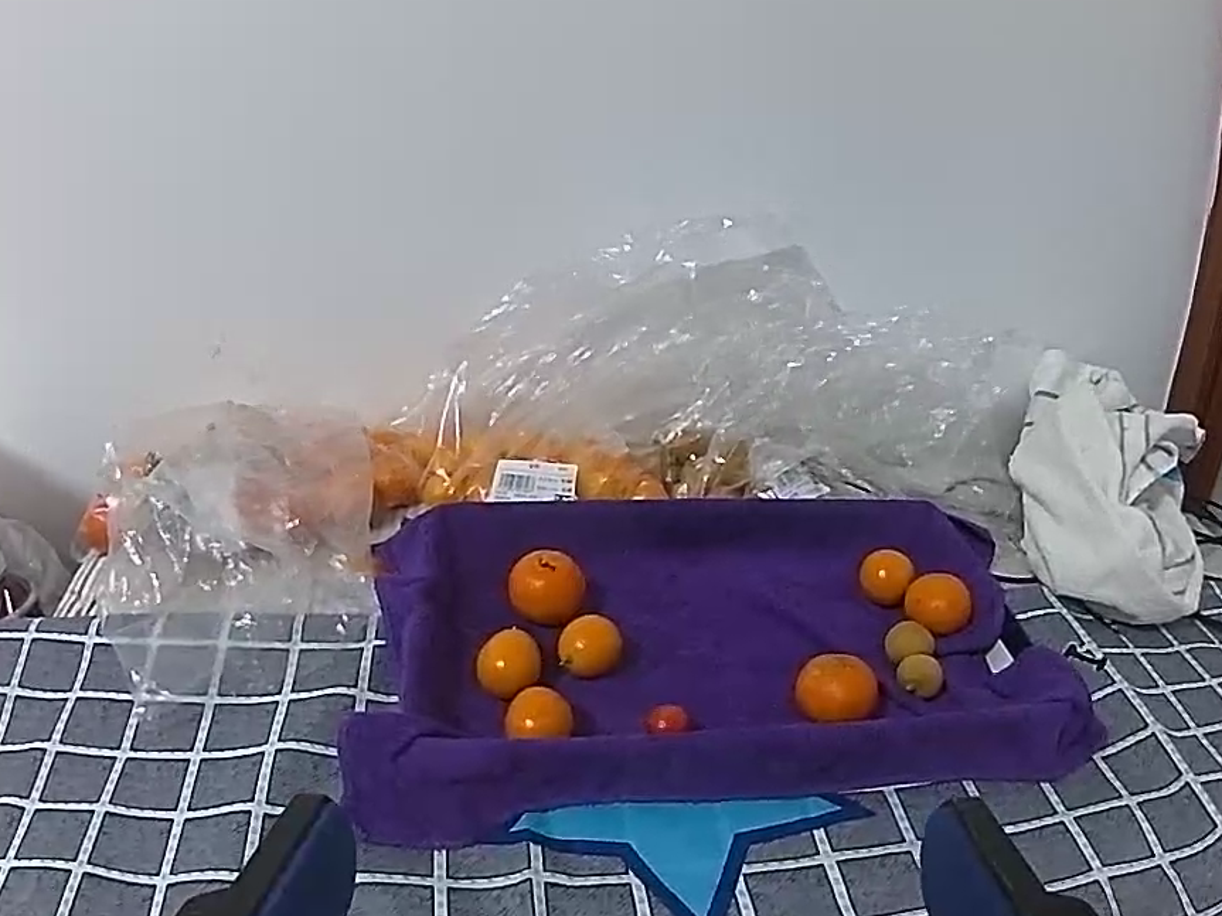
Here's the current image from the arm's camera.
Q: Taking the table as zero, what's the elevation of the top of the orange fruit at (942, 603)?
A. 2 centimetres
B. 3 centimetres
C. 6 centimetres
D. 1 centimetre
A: B. 3 centimetres
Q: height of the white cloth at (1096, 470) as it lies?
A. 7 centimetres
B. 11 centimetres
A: B. 11 centimetres
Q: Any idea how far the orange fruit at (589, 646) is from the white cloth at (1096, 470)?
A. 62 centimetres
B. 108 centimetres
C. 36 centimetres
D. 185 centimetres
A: C. 36 centimetres
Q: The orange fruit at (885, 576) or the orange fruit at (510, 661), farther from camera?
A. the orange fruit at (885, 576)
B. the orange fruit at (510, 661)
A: A. the orange fruit at (885, 576)
